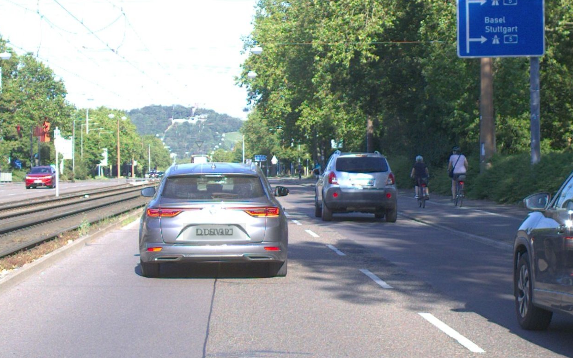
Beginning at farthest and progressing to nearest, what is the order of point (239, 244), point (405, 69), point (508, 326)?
point (405, 69) → point (239, 244) → point (508, 326)

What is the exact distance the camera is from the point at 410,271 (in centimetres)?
2112

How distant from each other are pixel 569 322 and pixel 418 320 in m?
2.01

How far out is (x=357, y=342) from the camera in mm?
13140

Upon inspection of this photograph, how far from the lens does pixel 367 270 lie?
21067 millimetres

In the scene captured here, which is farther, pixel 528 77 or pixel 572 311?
pixel 528 77

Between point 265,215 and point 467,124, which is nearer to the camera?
point 265,215

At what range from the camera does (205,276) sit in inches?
776

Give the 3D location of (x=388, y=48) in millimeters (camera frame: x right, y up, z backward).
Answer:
(4667, 5938, -72729)

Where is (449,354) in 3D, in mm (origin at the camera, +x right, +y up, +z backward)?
(1285, -1368, -12492)

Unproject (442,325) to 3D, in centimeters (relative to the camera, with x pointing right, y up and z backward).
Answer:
(143, -134, -1460)

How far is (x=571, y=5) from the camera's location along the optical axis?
5766cm

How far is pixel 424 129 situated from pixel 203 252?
186 ft

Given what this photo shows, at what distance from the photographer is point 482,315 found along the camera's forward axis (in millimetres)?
15658

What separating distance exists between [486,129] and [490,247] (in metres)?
40.5

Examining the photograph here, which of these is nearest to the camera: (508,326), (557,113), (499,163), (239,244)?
(508,326)

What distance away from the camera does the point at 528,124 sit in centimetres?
6466

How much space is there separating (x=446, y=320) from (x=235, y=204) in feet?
13.4

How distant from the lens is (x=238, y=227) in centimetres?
1831

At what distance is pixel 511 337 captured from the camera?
13.7 metres

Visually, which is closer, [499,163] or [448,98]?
[499,163]

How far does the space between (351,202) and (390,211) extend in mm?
1091

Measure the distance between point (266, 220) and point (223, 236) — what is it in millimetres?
565
